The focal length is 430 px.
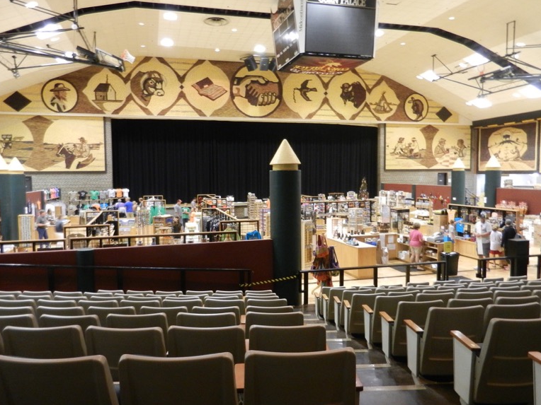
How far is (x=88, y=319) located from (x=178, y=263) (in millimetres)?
4733

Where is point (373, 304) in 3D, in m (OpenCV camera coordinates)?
(1.18, 1.18, 4.96)

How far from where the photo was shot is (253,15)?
15.0 m

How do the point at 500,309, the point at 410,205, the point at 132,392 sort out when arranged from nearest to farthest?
the point at 132,392 < the point at 500,309 < the point at 410,205

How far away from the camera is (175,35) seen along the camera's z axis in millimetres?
17531

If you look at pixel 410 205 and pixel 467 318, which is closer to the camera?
pixel 467 318

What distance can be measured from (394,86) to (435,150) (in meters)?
4.53

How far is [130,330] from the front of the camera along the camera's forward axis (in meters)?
2.64

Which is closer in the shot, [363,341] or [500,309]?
[500,309]

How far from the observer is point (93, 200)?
1980cm

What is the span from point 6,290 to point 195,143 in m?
19.1

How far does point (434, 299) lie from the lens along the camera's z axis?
445cm

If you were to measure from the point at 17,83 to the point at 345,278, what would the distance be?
51.1ft

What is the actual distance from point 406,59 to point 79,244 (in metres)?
17.0

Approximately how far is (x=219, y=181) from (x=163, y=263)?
18541mm

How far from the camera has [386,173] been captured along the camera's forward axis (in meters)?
25.0

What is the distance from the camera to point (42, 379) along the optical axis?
1.86 m

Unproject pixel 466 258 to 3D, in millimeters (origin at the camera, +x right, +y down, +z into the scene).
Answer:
(6271, 1793, 13858)

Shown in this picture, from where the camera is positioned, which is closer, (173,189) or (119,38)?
(119,38)

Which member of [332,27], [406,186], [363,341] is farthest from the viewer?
[406,186]

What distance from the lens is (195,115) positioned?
2143 cm

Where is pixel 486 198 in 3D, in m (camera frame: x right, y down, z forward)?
(8.37, -0.14, 16.81)

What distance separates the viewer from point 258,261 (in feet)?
26.3
